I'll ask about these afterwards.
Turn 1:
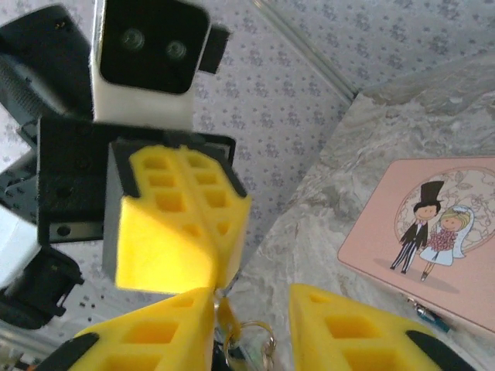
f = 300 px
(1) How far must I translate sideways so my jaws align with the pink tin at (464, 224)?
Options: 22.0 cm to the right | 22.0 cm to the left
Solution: 22.0 cm to the right
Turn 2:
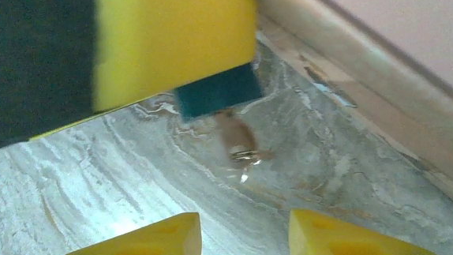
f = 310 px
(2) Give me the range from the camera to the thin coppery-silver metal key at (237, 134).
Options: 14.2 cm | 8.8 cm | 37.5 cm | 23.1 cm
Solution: 14.2 cm
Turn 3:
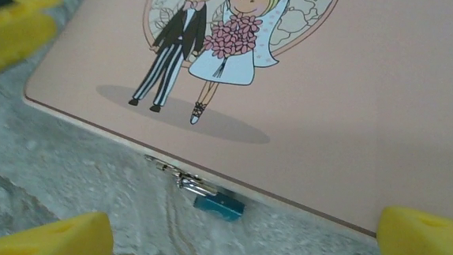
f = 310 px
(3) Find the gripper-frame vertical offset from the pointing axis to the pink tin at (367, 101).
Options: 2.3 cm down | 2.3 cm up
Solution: 2.3 cm up
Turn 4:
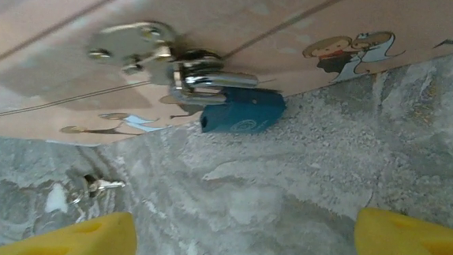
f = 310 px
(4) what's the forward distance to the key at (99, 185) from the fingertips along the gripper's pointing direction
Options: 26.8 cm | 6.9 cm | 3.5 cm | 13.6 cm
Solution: 6.9 cm
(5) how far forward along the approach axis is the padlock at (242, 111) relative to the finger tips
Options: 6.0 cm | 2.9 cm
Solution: 2.9 cm
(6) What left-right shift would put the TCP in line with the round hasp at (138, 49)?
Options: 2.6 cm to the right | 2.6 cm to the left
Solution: 2.6 cm to the left
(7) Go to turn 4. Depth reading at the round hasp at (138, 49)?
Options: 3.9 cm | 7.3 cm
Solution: 7.3 cm
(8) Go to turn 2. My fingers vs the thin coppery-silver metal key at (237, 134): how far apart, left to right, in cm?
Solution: 0.3 cm to the left
